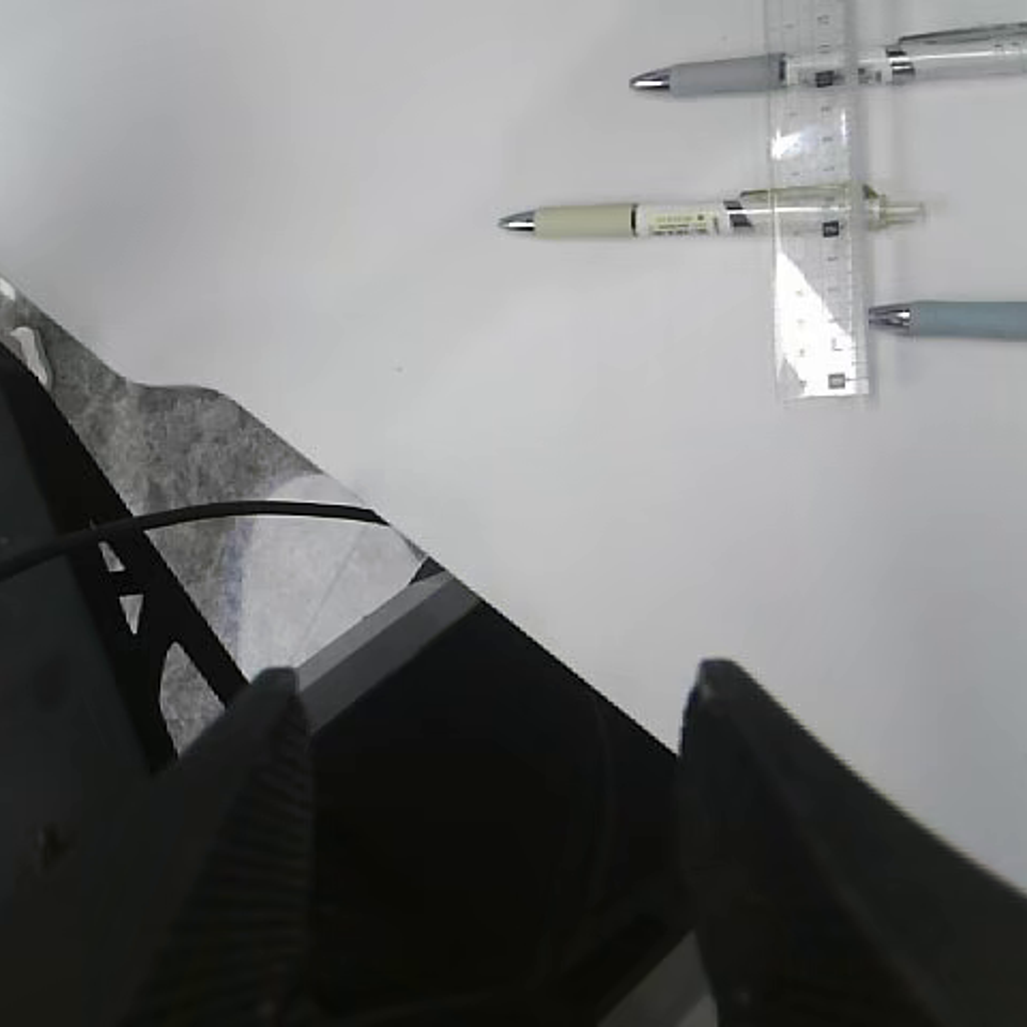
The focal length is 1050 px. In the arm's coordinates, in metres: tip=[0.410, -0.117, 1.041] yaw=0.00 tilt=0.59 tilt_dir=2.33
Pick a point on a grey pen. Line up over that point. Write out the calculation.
Grey pen: at (1021, 48)
Where the gripper would land: (792, 541)
Offset right in the picture ≈ 0.070 m
Offset up in the picture ≈ 0.156 m
Picture right, in the arm's axes = (cos(yaw), sin(yaw)) = (cos(0.00), sin(0.00)) = (1.000, 0.000)
Picture up, in the arm's axes = (-sin(yaw), cos(yaw)) = (0.000, 1.000)
Move = offset right × picture right + offset up × picture up = 0.070 × (1.000, 0.000) + 0.156 × (0.000, 1.000) = (0.070, 0.156) m
New position = tip + move = (0.410, -0.117) + (0.070, 0.156) = (0.480, 0.039) m
Length of the move = √(0.070² + 0.156²) = 0.171 m
Lined up to begin with (within 0.02 m)? 0.171 ≥ 0.02, so no
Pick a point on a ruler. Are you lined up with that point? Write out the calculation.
Ruler: at (814, 118)
Where the gripper would land: (792, 541)
Offset right in the picture ≈ 0.007 m
Offset up in the picture ≈ 0.143 m
Picture right, in the arm's axes = (cos(yaw), sin(yaw)) = (cos(0.00), sin(0.00)) = (1.000, 0.000)
Picture up, in the arm's axes = (-sin(yaw), cos(yaw)) = (0.000, 1.000)
Move = offset right × picture right + offset up × picture up = 0.007 × (1.000, 0.000) + 0.143 × (0.000, 1.000) = (0.007, 0.143) m
New position = tip + move = (0.410, -0.117) + (0.007, 0.143) = (0.417, 0.026) m
Length of the move = √(0.007² + 0.143²) = 0.143 m
Lined up (within 0.02 m)? 0.143 ≥ 0.02, so no
